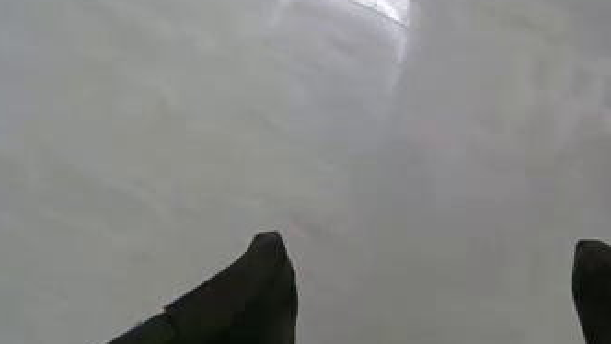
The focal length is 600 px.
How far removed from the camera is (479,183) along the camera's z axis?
0.205 metres

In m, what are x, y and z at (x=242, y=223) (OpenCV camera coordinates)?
(-0.022, 0.018, 0.217)

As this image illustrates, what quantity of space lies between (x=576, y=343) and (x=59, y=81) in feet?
0.686

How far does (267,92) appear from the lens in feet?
0.708

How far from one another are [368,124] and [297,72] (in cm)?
3.2

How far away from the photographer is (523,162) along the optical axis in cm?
20.3

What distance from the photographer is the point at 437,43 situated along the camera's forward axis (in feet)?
0.681

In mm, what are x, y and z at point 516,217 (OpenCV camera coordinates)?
(76, 17, 203)

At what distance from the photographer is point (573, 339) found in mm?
200

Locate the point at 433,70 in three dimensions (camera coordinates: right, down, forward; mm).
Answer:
(47, -37, 208)

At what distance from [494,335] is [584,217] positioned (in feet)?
0.175

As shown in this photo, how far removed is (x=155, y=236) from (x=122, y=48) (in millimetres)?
69

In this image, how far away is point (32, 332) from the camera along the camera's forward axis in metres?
0.227

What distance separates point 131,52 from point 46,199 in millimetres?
61

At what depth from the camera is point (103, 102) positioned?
22.4cm

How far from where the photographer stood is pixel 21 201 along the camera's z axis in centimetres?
22.8

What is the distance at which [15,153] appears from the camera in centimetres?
22.8

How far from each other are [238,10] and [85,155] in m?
0.076
